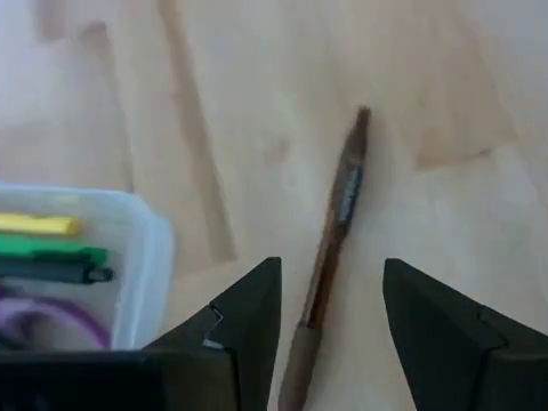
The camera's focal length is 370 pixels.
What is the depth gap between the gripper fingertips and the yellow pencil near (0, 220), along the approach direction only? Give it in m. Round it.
0.07m or so.
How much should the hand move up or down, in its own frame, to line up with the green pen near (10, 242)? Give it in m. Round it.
Move 0.02m down.
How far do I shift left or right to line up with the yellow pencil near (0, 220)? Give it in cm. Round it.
It comes to 16cm to the left.
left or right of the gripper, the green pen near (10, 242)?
Left, no doubt.
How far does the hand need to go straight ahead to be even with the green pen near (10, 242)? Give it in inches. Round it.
Around 3in to go.
